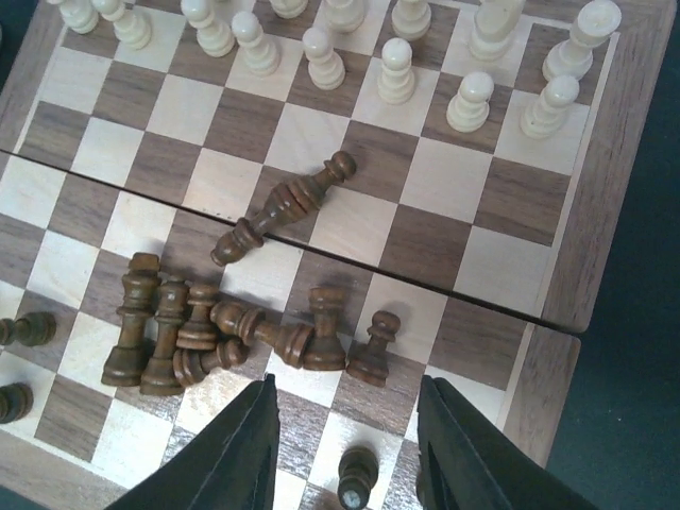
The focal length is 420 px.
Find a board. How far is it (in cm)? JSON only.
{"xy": [71, 228], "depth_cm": 19.2}
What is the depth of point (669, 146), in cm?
18.0
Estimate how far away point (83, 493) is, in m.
0.178
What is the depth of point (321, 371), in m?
0.153
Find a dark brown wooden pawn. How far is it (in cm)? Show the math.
Pixel: (293, 199)
Opposite edges: (211, 252), (354, 160)
Size in pixels = √((354 − 211)² + (252 − 160)²) = 170 px
Actual size ≈ 6.8 cm
Distance from the camera = focal length × actual size / size in pixels = 420 × 6.8 / 170 = 16.8 cm
